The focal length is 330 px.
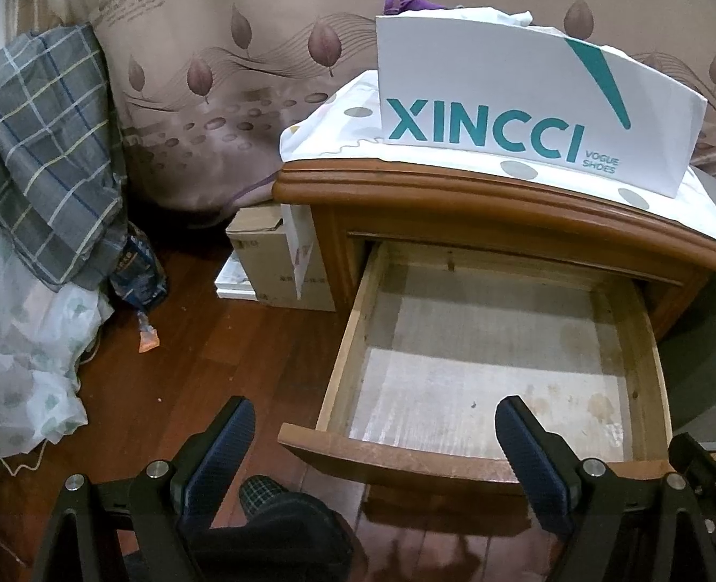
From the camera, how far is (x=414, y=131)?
24.6cm

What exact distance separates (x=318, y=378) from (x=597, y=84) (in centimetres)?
65.0

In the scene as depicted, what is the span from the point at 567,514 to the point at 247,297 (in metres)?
0.83

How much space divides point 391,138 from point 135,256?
784 millimetres

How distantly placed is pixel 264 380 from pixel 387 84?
23.84 inches

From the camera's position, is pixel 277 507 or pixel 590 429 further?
pixel 277 507

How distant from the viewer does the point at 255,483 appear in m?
0.47

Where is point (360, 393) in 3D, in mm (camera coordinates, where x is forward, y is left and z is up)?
(352, -2, -113)

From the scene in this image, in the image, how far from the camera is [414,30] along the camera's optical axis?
180 millimetres

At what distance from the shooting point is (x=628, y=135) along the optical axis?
0.582ft

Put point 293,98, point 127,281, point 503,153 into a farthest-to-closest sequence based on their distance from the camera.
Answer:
point 127,281, point 293,98, point 503,153

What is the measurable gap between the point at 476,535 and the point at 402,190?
0.53m

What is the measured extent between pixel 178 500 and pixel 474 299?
0.41 metres

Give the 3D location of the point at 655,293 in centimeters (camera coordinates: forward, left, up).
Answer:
(28.3, -36.1, 0.3)

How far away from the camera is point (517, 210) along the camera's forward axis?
8.37 inches

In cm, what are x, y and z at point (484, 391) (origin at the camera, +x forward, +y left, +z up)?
(33.6, -14.0, -11.1)

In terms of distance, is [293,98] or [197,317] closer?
[293,98]

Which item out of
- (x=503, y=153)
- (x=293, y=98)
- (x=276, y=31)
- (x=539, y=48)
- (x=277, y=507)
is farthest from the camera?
(x=293, y=98)

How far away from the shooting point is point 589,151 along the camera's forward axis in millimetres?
205

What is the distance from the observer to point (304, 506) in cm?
34.8

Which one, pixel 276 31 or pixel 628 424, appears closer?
pixel 628 424

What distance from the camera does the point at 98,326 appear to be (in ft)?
2.41

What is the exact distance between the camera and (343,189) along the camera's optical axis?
24.4 cm
